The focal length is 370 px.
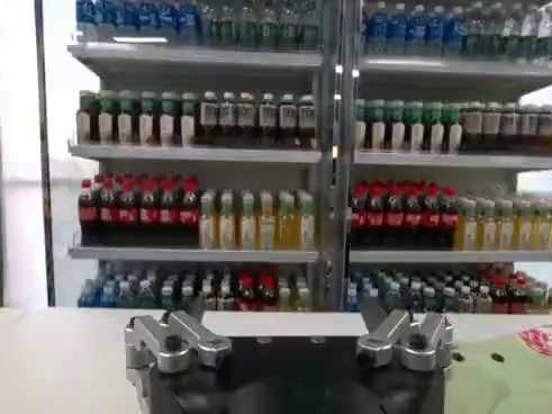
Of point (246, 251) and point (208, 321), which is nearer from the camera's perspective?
point (208, 321)

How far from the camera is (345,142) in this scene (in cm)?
127.3

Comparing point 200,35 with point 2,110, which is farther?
point 2,110

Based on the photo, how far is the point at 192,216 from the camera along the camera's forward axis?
4.354 feet

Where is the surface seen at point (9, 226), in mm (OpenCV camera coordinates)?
(-1391, 103, 1867)

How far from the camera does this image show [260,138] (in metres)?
1.379

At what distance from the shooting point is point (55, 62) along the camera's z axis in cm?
171.0

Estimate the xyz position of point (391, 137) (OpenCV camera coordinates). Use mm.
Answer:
(431, -258, 1407)

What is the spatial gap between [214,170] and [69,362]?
1194mm

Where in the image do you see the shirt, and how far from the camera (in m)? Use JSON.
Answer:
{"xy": [536, 367], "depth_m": 0.494}

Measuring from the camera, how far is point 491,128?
1434 mm

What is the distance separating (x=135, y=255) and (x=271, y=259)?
1.589 feet

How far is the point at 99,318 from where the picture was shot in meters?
0.580

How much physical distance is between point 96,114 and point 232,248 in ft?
2.237

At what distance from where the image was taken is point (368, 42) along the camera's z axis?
141.3 cm

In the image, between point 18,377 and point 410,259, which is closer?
point 18,377

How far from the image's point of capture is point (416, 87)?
1635 mm

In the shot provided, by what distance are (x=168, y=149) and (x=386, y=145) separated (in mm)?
808
